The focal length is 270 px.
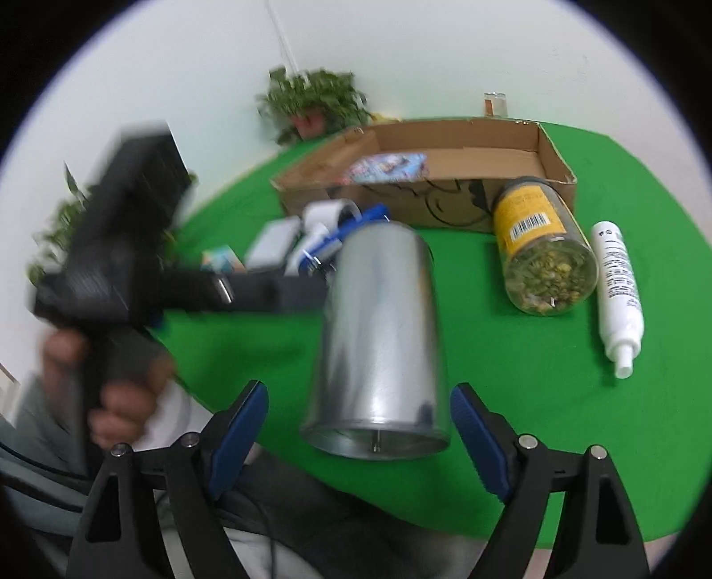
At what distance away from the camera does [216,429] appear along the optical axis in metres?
0.075

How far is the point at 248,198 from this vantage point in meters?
0.654

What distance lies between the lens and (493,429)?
76mm

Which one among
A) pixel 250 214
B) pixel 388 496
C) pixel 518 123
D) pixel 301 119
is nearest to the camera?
pixel 388 496

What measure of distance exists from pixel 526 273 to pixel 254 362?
0.920ft

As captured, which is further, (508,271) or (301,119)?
(301,119)

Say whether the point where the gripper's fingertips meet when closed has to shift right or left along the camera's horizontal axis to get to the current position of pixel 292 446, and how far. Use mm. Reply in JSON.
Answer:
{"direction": "left", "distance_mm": 55}

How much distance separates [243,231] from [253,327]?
283mm

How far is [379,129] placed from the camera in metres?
0.547

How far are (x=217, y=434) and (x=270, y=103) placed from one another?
1172 millimetres

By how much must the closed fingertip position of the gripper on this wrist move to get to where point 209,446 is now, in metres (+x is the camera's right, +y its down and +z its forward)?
(-0.047, 0.008, -0.062)

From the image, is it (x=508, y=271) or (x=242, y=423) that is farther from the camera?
(x=508, y=271)

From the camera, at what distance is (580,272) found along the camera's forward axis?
0.172m

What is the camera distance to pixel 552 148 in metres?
0.303

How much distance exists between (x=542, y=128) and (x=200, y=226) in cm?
85.3

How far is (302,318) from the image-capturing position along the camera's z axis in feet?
0.978

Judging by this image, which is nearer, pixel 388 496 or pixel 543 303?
pixel 388 496

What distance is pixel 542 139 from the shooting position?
37.4 centimetres

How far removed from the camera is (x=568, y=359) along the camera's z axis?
0.582ft

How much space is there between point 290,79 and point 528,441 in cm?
123.3

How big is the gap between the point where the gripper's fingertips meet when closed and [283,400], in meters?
0.137

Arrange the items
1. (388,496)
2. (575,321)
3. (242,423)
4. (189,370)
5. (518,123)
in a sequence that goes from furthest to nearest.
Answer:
1. (518,123)
2. (189,370)
3. (575,321)
4. (388,496)
5. (242,423)

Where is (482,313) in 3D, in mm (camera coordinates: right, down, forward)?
(119, 9, 239)

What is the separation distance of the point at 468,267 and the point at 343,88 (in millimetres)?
1028

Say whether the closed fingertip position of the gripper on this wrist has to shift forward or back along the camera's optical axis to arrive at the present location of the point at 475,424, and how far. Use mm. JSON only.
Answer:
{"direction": "back", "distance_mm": 45}

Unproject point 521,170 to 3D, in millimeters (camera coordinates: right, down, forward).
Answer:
(304, -246, 389)

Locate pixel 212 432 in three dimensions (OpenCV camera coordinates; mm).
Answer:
(-48, 42, 74)
